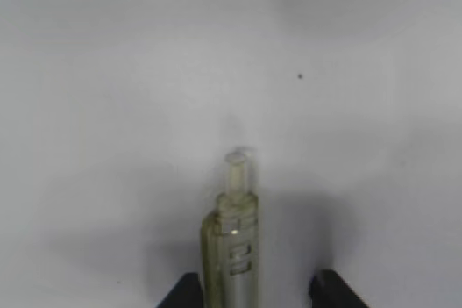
### camera to the pen at <235, 290> distance pls
a) 1in
b) 2in
c) 4in
c)

